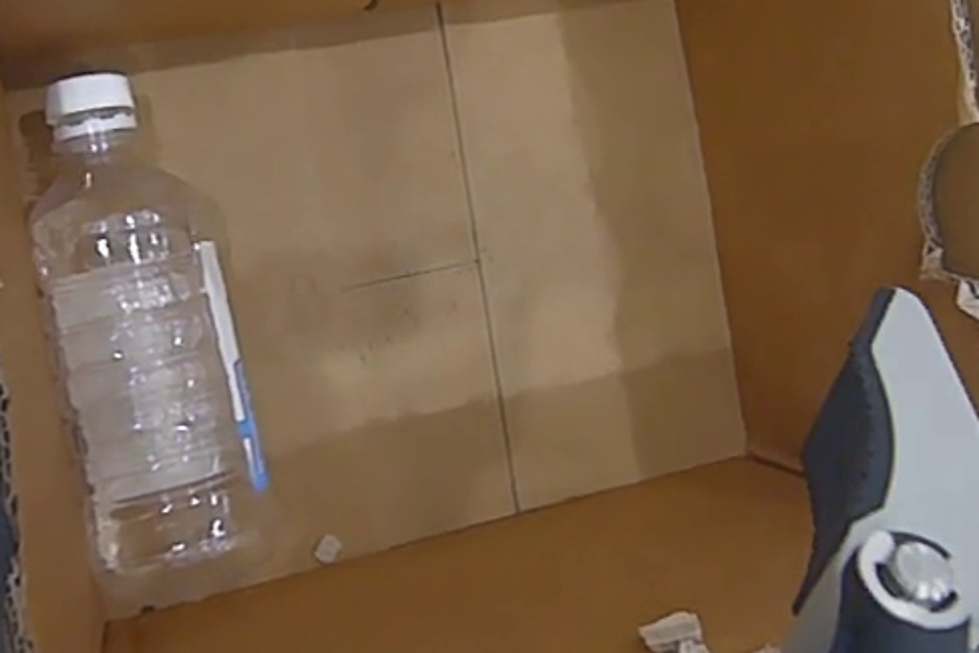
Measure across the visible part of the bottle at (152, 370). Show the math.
Actual size ≈ 18.3 cm
Edge pixels: (94, 74), (196, 593)
Size in the image = √((196 − 94)² + (593 − 74)²) = 529 px
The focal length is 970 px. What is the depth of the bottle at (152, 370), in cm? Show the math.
Depth = focal length × actual size ÷ size in the image = 970 × 18.3 ÷ 529 = 33.6 cm
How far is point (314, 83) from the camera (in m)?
0.392
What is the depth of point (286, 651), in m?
0.323
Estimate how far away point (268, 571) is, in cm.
38.5
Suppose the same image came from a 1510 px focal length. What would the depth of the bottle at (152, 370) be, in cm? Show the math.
Depth = focal length × actual size ÷ size in the image = 1510 × 18.3 ÷ 529 = 52.2 cm
